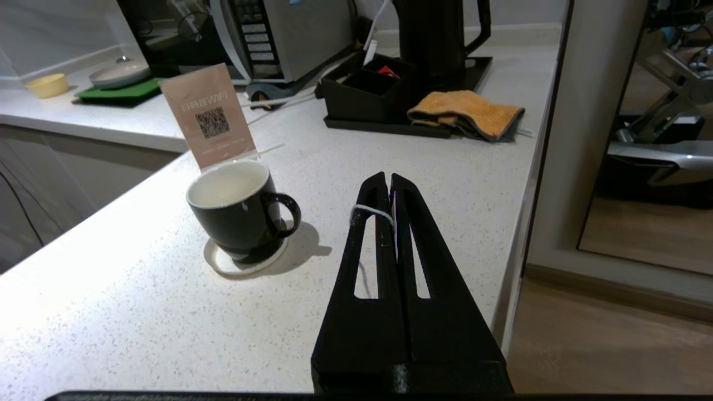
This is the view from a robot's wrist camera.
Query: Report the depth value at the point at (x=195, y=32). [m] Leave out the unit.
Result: 0.85
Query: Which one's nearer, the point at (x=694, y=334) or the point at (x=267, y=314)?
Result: point at (x=267, y=314)
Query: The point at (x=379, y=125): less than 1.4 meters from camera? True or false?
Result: true
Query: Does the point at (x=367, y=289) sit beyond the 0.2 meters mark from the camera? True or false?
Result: true
